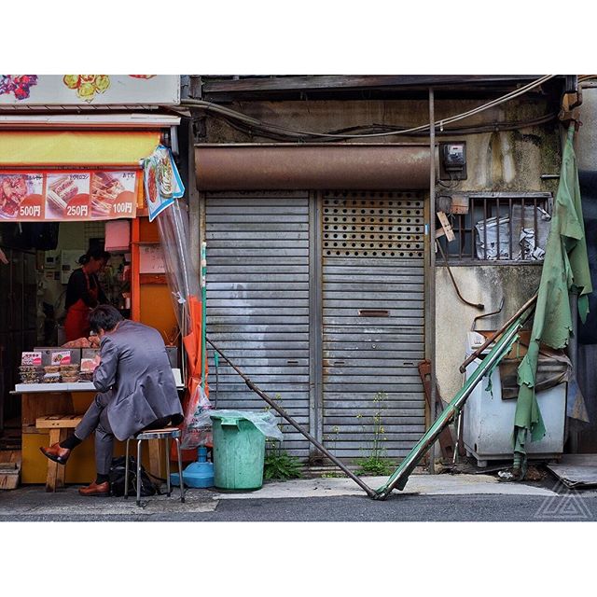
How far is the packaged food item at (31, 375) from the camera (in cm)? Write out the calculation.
Opposite edges: (19, 374), (43, 374)
Real span ≈ 25.2 cm
Apparent span = 43 - 19 = 24 px
Focal length ≈ 850 px
Depth = focal length * real span / apparent span = 850 * 25.2 / 24 = 892.5 cm
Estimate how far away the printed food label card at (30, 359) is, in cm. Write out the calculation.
Opposite edges: (21, 359), (42, 359)
Real span ≈ 21.8 cm
Apparent span = 42 - 21 = 21 px
Depth = focal length * real span / apparent span = 850 * 21.8 / 21 = 882.4 cm
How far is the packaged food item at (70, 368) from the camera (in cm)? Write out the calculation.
Opposite edges: (59, 368), (79, 368)
Real span ≈ 20.2 cm
Apparent span = 79 - 59 = 20 px
Depth = focal length * real span / apparent span = 850 * 20.2 / 20 = 858.5 cm
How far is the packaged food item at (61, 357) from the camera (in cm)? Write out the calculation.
Opposite edges: (51, 357), (71, 357)
Real span ≈ 21.6 cm
Apparent span = 71 - 51 = 20 px
Depth = focal length * real span / apparent span = 850 * 21.6 / 20 = 918.0 cm
